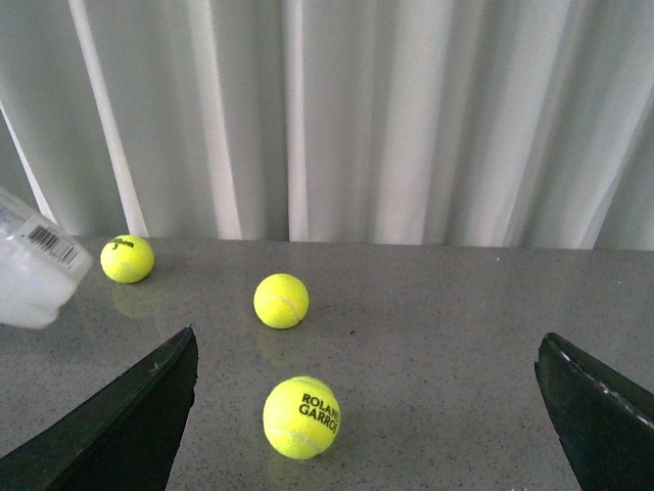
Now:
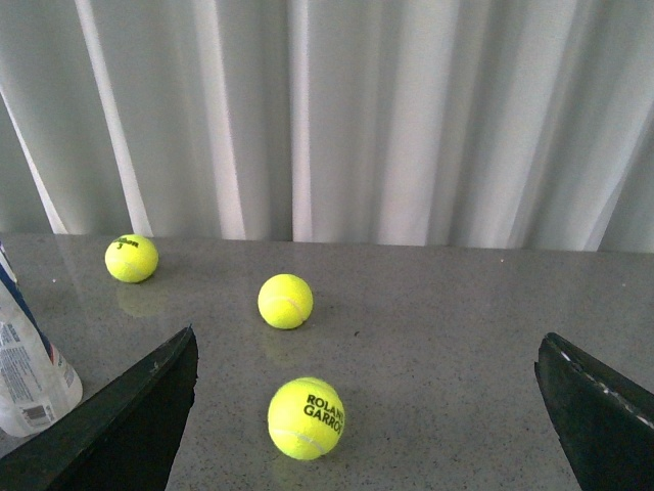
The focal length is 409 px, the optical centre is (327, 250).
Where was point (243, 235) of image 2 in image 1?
[239, 235]
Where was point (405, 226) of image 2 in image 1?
[401, 225]
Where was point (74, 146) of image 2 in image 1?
[69, 147]
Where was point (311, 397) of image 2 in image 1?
[306, 396]
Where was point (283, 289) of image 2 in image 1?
[279, 289]
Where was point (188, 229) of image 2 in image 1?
[184, 230]
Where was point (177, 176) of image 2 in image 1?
[173, 176]
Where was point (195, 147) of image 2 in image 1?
[191, 148]
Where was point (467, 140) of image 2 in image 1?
[462, 139]
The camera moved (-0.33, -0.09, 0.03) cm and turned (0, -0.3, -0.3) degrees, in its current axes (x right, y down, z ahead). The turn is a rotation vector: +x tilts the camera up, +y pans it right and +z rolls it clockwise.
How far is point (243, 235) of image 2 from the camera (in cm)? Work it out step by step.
In image 1: (239, 235)
Lens distortion: small
Without the rotation = (239, 235) rotated by (0, 0.3, 0.3) degrees = (241, 235)
Parallax in x = 241 - 243 = -2 px, too small to triangulate
Depth by eye ~ 70.8 cm
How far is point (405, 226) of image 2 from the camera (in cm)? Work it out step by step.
In image 1: (401, 225)
Lens distortion: small
Without the rotation = (401, 225) rotated by (0, 0.3, 0.3) degrees = (403, 225)
Parallax in x = 403 - 405 = -2 px, too small to triangulate
Depth by eye ~ 71.1 cm
